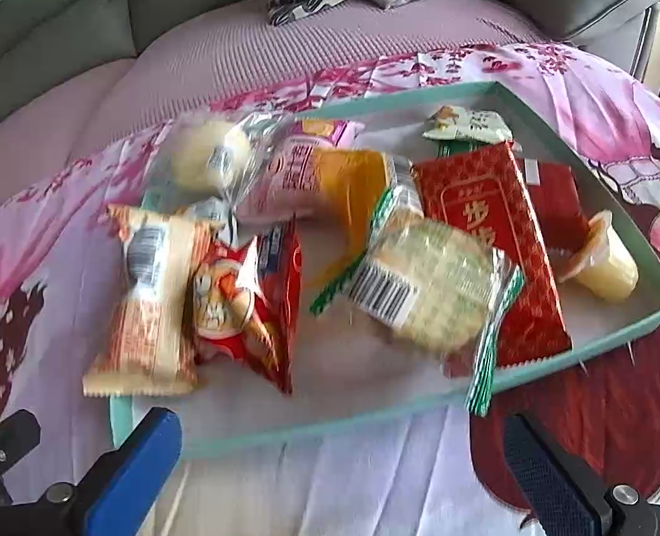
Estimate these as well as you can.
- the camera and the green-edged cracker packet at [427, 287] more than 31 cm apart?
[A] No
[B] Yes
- A
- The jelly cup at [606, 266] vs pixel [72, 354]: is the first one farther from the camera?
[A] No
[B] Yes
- A
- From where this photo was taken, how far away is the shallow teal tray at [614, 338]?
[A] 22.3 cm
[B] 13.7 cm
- B
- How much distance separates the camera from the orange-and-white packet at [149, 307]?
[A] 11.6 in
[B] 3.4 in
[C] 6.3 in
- C
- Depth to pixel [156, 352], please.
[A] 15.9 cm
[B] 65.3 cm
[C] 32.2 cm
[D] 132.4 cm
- A
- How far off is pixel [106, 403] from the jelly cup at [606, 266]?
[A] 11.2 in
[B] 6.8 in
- A
